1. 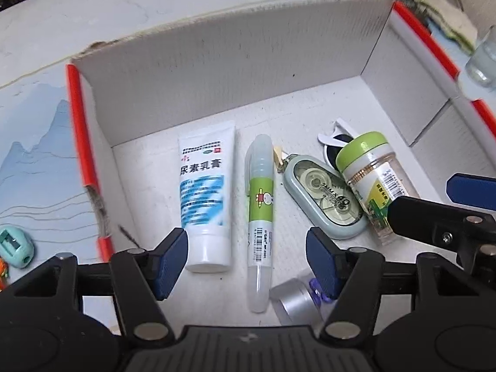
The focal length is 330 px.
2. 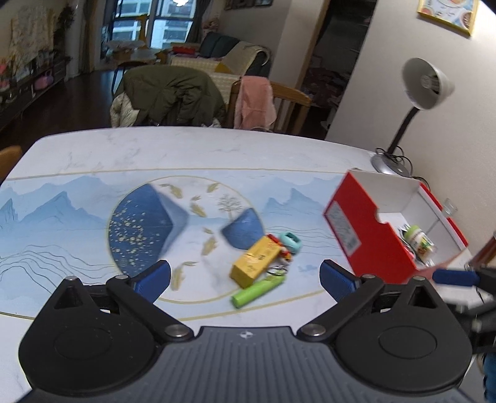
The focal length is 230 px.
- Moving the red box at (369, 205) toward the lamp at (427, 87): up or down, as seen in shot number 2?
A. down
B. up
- B. up
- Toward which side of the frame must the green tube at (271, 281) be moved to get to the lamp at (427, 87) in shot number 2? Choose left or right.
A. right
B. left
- A. right
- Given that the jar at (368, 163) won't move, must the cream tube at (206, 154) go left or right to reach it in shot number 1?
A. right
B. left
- A. right
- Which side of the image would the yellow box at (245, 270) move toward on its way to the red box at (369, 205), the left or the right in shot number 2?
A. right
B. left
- A. right
